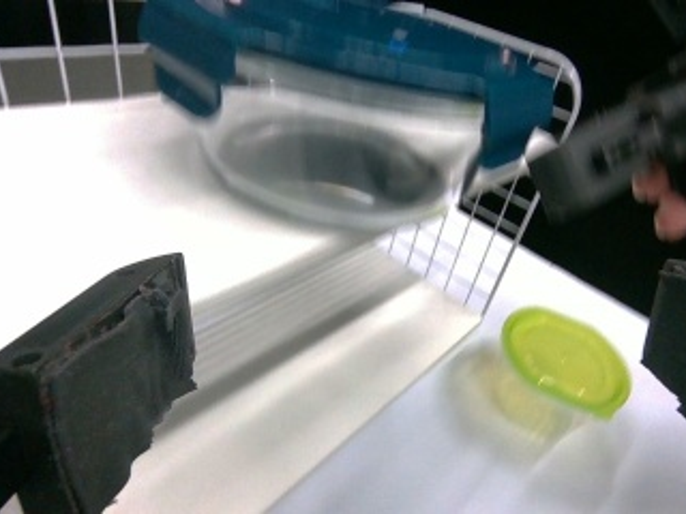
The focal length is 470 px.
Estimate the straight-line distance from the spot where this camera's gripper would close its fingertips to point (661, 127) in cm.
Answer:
11.1

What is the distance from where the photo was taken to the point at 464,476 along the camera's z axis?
324mm

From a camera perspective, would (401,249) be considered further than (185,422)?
Yes

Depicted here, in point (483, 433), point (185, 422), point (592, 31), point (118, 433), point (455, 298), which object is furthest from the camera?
point (592, 31)

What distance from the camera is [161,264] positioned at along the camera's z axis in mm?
80

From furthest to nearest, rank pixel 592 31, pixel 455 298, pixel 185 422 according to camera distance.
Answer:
pixel 592 31 → pixel 455 298 → pixel 185 422

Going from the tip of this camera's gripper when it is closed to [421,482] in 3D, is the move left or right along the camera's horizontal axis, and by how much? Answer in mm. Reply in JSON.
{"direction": "right", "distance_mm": 37}

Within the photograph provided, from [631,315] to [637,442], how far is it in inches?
7.13

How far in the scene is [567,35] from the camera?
1012 millimetres

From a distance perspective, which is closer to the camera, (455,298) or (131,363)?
(131,363)

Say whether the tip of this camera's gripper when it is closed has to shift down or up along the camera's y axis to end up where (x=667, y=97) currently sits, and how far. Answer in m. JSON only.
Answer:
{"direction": "up", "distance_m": 0.063}

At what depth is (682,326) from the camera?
76 mm

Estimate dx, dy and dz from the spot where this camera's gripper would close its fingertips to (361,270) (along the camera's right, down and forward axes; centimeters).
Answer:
(0.2, 0.6, 35.6)

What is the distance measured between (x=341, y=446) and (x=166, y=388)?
0.882ft

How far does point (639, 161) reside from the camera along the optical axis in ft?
0.50

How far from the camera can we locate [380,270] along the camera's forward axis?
0.47 m

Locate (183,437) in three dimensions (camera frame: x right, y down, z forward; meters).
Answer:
(-0.101, 0.115, 0.302)

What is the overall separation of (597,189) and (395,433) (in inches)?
9.75

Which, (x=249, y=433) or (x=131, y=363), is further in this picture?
(x=249, y=433)

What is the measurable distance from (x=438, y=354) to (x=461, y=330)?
0.139ft

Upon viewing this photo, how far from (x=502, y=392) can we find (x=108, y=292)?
14.93 inches

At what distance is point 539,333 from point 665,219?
20.8 centimetres

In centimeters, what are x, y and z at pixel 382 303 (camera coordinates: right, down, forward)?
(3.8, 4.3, 43.7)

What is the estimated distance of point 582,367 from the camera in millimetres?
350

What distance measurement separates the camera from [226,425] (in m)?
0.31

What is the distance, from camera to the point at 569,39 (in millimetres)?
1013

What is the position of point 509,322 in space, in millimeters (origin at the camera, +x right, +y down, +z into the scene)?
(137, 54, 373)
